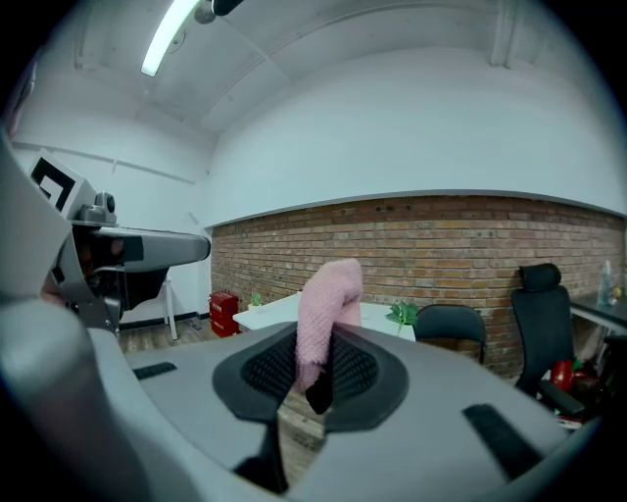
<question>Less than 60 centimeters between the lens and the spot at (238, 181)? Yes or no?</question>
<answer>No</answer>
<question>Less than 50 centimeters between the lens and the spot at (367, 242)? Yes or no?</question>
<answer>No</answer>
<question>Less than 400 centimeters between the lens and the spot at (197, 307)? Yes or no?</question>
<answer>Yes</answer>
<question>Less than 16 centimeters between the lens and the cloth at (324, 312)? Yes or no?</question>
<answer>Yes</answer>
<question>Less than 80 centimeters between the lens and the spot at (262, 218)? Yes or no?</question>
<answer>No</answer>
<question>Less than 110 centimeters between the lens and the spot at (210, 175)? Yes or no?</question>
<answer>No</answer>
